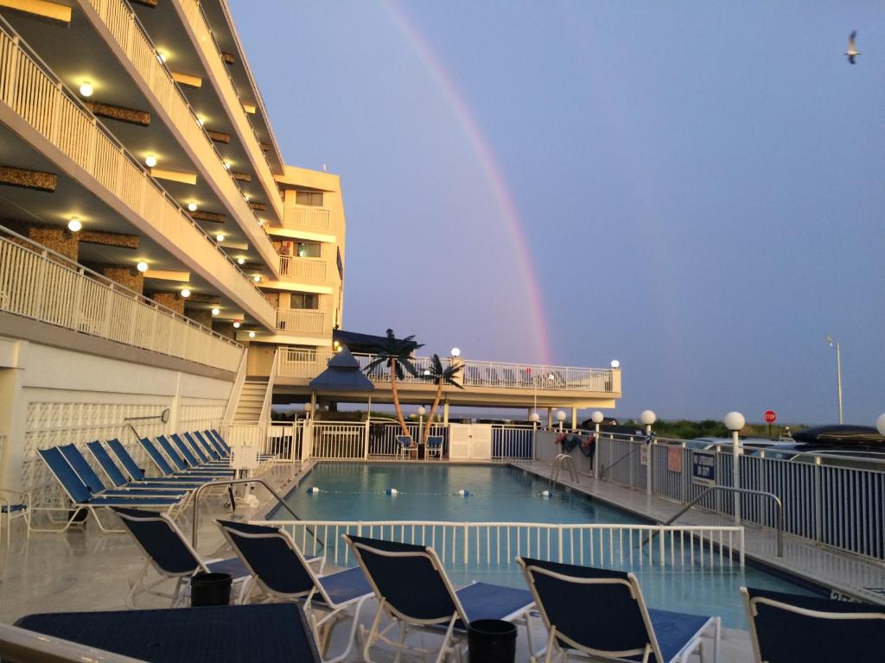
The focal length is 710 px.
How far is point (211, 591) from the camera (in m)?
4.60
